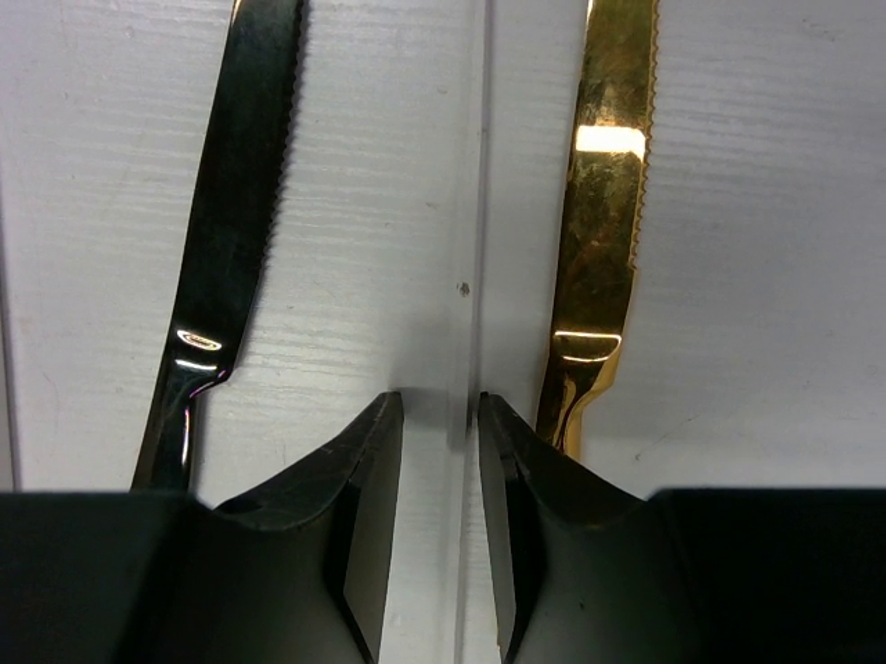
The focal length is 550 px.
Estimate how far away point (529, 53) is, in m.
0.117
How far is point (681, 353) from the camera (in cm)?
14.1
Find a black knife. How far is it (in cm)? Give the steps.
Position in the image: (236, 235)
Endpoints: (187, 237), (265, 254)
Size in the image = √((265 − 187)² + (254 − 237)²) = 80 px
Actual size ≈ 2.0 cm
Depth = focal length × actual size ÷ size in the image = 550 × 2.0 ÷ 80 = 13.8 cm
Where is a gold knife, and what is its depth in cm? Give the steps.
Position in the image: (602, 235)
Endpoints: (562, 223), (636, 231)
Size in the image = √((636 − 562)² + (231 − 223)²) = 74 px
Actual size ≈ 1.8 cm
Depth = focal length × actual size ÷ size in the image = 550 × 1.8 ÷ 74 = 13.4 cm
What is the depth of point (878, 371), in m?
0.140
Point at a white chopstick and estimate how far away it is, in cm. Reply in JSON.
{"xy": [478, 208], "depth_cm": 13.0}
